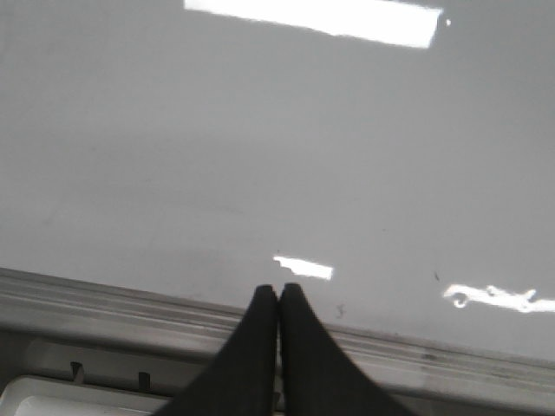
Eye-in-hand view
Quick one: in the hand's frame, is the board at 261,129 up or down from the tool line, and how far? up by 39 millimetres
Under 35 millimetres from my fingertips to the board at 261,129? no
